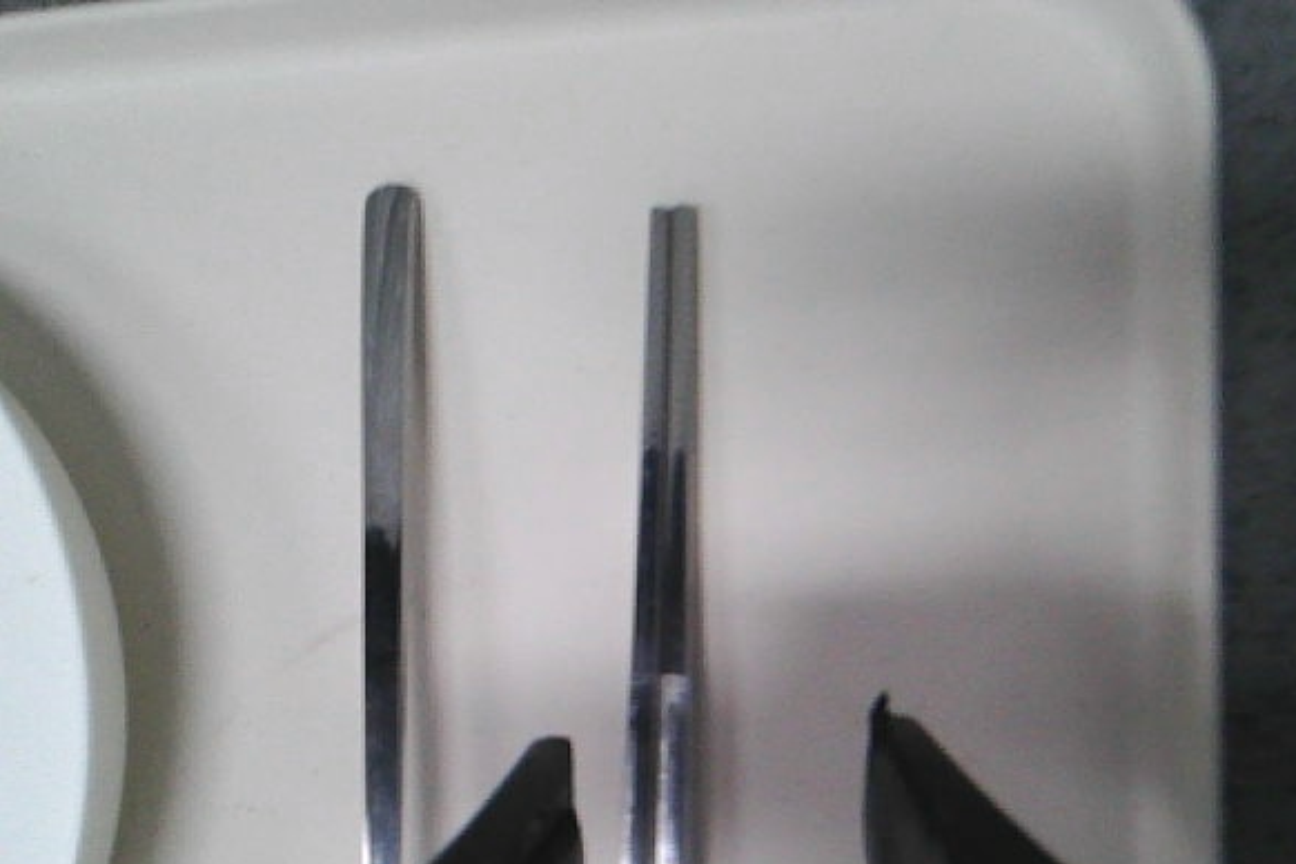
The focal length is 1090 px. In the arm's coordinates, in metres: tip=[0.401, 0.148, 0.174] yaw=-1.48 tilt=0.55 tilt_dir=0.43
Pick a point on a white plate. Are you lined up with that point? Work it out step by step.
White plate: at (949, 194)
Going straight down, the gripper lands at: (799, 766)
Gap right in the picture ≈ 0.027 m
Gap up in the picture ≈ 0.089 m
Picture right, in the arm's axes = (cos(yaw), sin(yaw)) = (cos(-1.48), sin(-1.48)) = (0.091, -0.996)
Picture up, in the arm's axes = (-sin(yaw), cos(yaw)) = (0.996, 0.091)
Move = gap right · picture right + gap up · picture up = 0.027 · (0.091, -0.996) + 0.089 · (0.996, 0.091) = (0.091, -0.019) m
Target = tip + move = (0.401, 0.148) + (0.091, -0.019) = (0.492, 0.129) m
Distance to move = √(0.091² + (-0.019)²) = 0.093 m
Lined up (within 0.02 m)? 0.093 ≥ 0.02, so no
